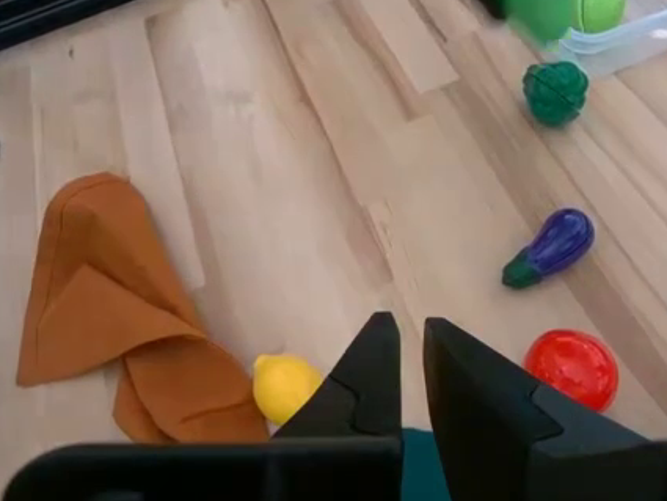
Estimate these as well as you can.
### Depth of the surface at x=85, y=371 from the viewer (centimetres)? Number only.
39.7

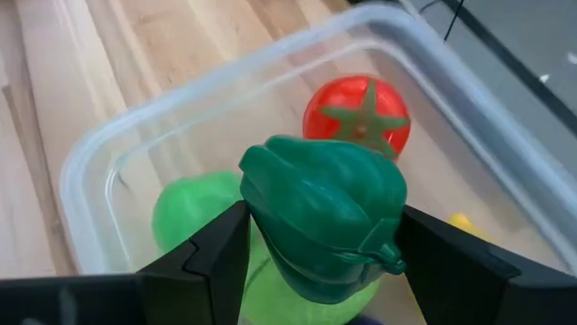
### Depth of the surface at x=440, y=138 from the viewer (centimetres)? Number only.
19.6

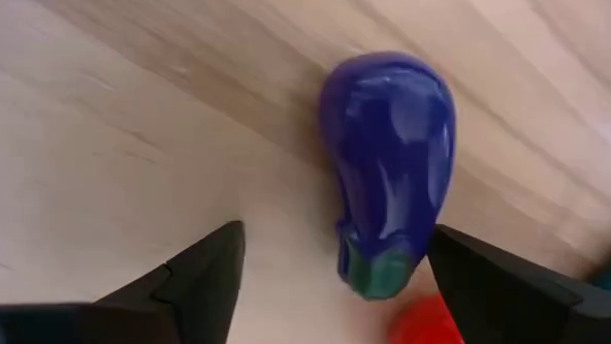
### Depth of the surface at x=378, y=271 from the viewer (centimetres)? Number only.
10.1

